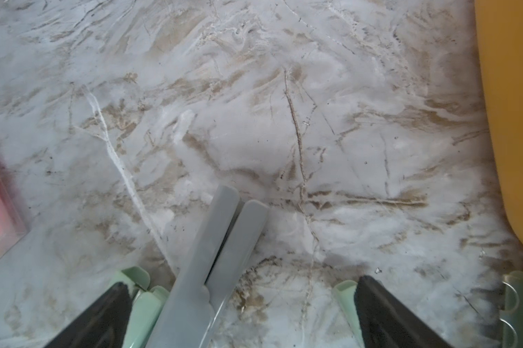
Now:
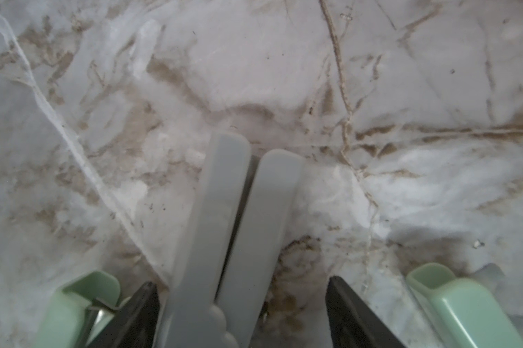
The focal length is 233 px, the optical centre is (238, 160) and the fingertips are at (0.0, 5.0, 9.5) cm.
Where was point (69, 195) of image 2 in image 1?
[120, 214]
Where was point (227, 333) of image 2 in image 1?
[209, 304]
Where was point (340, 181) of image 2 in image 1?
[296, 222]
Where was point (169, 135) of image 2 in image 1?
[192, 182]
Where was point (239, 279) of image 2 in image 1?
[220, 272]
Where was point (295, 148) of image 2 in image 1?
[270, 199]
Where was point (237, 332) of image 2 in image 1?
[215, 303]
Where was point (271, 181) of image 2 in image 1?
[250, 217]
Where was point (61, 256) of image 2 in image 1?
[108, 256]
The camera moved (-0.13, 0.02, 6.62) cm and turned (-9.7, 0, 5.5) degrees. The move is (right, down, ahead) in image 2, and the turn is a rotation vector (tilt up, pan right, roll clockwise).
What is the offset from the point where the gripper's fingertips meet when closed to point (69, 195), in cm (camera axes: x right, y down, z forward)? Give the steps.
Same point in image 1: (120, 214)
Lens distortion: small
With the camera's turn undone = (120, 214) rotated by (9.7, 0, -5.5) degrees = (127, 184)
Shift in x = 127 - 69 = 58 px
Pixels from centre = 127 - 238 = -111 px
Depth = (focal length * move right - pixels from centre * move ahead) / shift = (233 * (-0.13) - (-111) * 6.62) / 58 = (-30.29 - (-734.82)) / 58 = 704.53 / 58 = 12.1 cm
Right of the camera = (x - centre x) * depth / focal length = (69 - 238) * 12.1 / 233 = -8.8 cm
Down from the camera = (y - centre y) * depth / focal length = (195 - 160) * 12.1 / 233 = 1.8 cm
Offset = (right, down, depth) - fingertips = (-8.8, 1.8, 12.1) - (0.0, 5.0, 9.5) = (-8.8, -3.2, 2.6) cm
Between the fingers? no
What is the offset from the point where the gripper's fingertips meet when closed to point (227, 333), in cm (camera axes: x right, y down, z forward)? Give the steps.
Same point in image 1: (209, 304)
Lens distortion: small
With the camera's turn undone = (209, 304) rotated by (9.7, 0, -5.5) degrees = (222, 256)
Shift in y = 256 - 333 = -77 px
Pixels from centre = 256 - 160 = 96 px
Depth = (focal length * move down - pixels from centre * move ahead) / shift = (233 * 0.02 - 96 * 6.62) / (-77) = (4.66 - 635.52) / (-77) = -630.86 / (-77) = 8.2 cm
Right of the camera ~ -0.4 cm
Down from the camera ~ 5.7 cm
Offset = (right, down, depth) - fingertips = (-0.4, 5.7, 8.2) - (0.0, 5.0, 9.5) = (-0.4, 0.7, -1.3) cm
Between the fingers? yes
